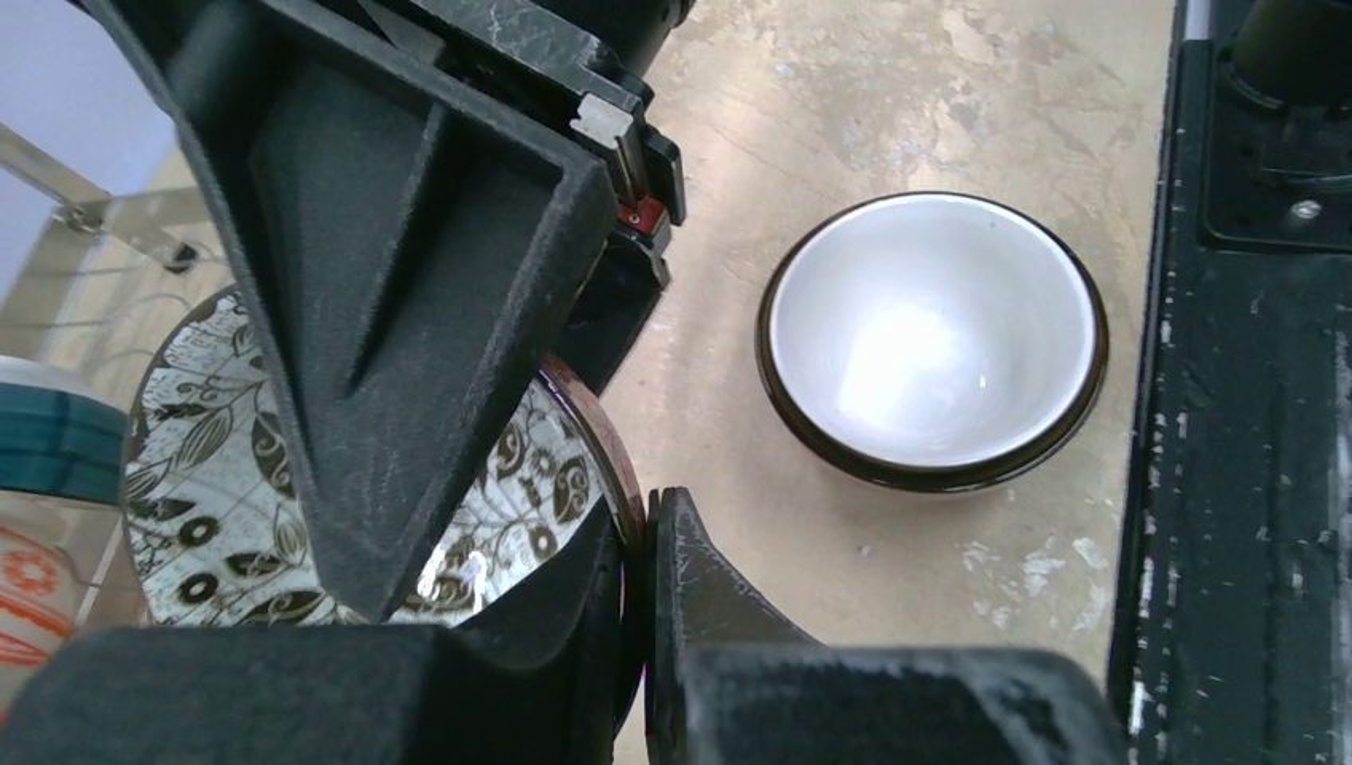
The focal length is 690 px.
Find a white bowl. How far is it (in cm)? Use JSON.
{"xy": [936, 327], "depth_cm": 28.7}
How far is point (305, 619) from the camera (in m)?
0.160
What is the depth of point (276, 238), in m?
0.110
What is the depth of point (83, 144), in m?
0.532
